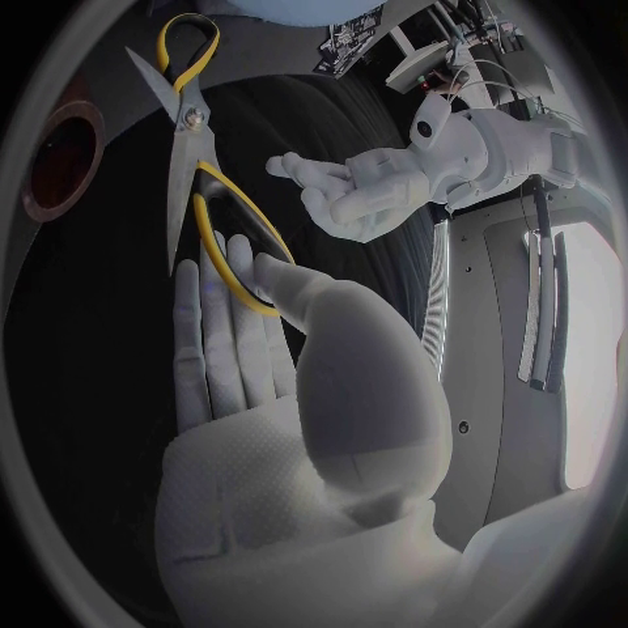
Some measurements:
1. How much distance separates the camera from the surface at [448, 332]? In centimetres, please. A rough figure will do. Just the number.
134
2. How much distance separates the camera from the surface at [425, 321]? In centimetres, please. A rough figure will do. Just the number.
156
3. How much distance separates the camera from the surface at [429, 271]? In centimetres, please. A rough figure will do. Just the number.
186
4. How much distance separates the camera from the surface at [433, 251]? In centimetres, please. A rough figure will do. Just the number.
211
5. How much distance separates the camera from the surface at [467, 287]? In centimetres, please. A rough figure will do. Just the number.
142
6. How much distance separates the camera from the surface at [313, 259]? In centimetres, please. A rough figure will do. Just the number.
74
